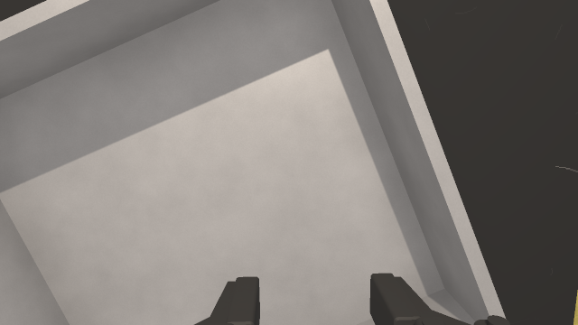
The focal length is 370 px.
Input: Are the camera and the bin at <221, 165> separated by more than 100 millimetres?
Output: yes
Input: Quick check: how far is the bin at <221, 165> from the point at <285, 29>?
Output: approximately 10.3 centimetres
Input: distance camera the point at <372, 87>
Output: approximately 23.4 centimetres
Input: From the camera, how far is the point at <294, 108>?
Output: approximately 25.3 centimetres
